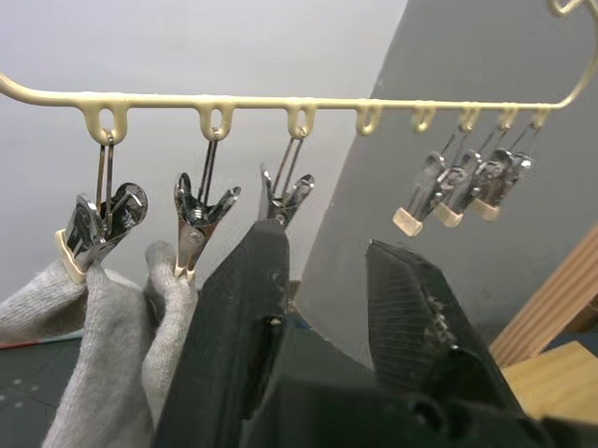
1. Estimate how far from the lens point 328,390 is. (in mm)
49mm
2. Estimate how far from the lens point 26,296 is. (in mm)
118mm
3. Estimate how far from the lens point 413,278 is. (in mm)
78mm
4. Estimate how far from the lens point 261,320 is. (in mm)
64mm
